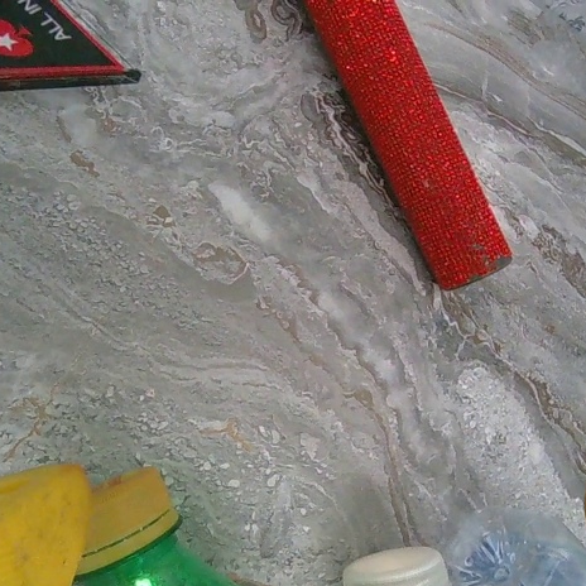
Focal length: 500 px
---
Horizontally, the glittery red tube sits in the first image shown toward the right.
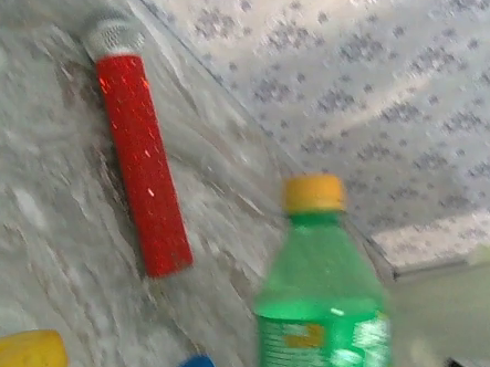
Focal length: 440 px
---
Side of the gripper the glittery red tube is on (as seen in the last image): left
